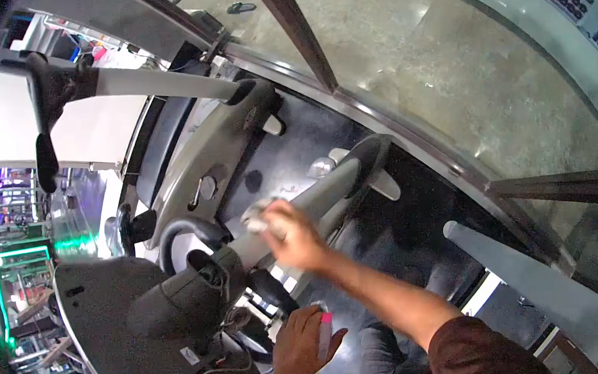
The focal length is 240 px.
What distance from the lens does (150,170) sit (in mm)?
1514

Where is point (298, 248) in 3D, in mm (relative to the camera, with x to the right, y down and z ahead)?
(-1, 97, 364)

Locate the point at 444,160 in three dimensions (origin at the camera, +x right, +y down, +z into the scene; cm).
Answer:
(75.1, -15.1, 105.3)

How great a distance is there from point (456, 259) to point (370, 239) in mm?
542

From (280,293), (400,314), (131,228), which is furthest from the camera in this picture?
(131,228)

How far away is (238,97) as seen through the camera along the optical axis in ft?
4.11

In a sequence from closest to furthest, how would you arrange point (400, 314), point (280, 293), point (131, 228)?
point (400, 314)
point (280, 293)
point (131, 228)

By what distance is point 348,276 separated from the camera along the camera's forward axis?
34.3cm

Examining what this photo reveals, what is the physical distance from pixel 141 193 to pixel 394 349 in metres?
1.87

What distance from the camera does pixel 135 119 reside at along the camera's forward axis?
1.37 m

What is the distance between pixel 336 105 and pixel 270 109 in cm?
46.2

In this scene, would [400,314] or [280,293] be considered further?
[280,293]

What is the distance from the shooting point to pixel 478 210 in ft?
3.29

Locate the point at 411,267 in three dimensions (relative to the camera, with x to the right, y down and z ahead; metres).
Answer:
(0.645, 0.458, 1.185)

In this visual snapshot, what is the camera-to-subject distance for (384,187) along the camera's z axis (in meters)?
1.19

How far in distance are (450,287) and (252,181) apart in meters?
1.40

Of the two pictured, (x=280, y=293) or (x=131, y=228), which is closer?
(x=280, y=293)

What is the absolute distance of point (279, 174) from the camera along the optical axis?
4.746 feet

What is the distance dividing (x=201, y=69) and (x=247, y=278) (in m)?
1.62

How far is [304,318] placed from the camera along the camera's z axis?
1.042 feet

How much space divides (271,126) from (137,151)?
109.8cm

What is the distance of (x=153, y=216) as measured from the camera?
3.549 ft
